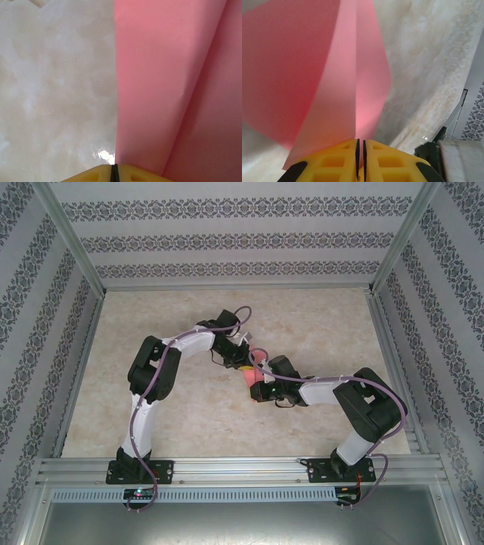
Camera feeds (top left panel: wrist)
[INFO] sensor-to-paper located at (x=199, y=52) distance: 8 cm
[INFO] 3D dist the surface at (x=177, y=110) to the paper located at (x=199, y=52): 2 cm
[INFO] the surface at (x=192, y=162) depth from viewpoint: 8 cm
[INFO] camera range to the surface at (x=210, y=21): 8 cm
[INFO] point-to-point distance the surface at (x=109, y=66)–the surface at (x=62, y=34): 3 cm
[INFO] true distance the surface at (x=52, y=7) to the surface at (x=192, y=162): 9 cm
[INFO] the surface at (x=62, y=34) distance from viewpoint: 11 cm
